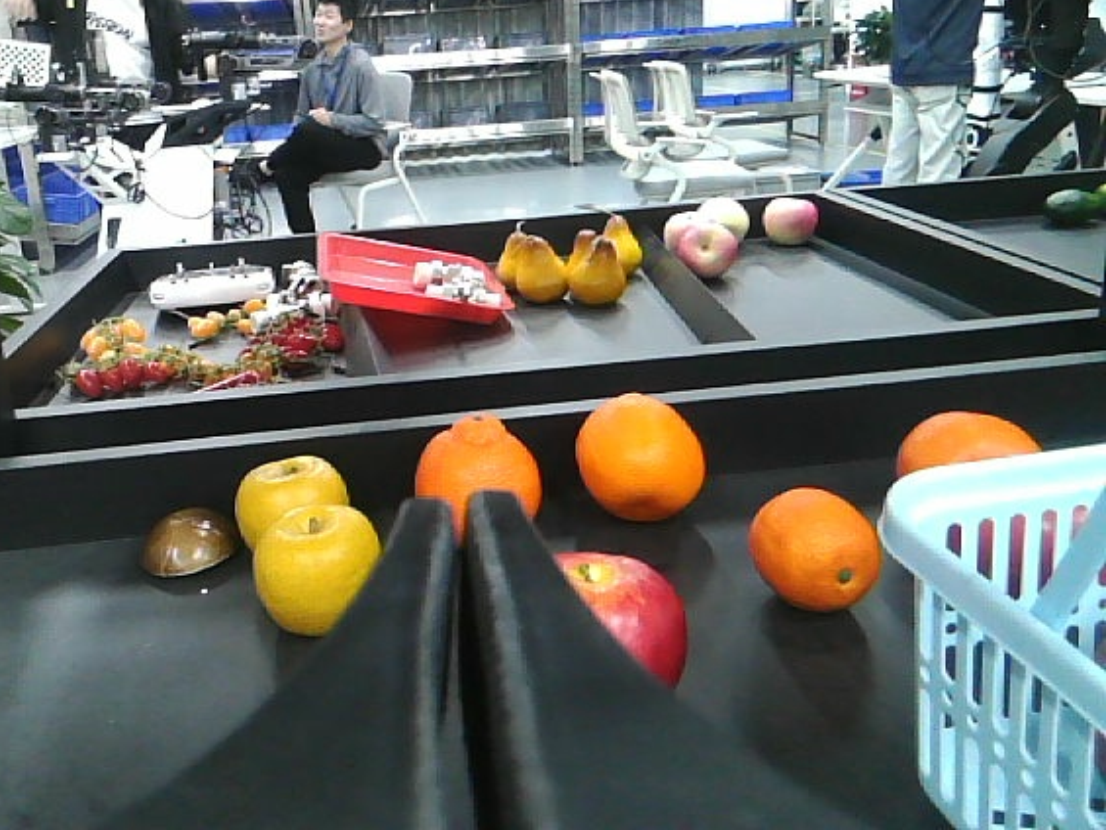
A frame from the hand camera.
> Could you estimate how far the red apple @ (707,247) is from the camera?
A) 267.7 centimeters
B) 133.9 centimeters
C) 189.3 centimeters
B)
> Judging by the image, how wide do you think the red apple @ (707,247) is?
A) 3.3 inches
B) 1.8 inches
A)
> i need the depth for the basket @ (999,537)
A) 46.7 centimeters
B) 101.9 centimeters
A)
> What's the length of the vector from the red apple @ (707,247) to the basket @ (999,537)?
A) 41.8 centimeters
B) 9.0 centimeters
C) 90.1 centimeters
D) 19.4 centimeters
C)
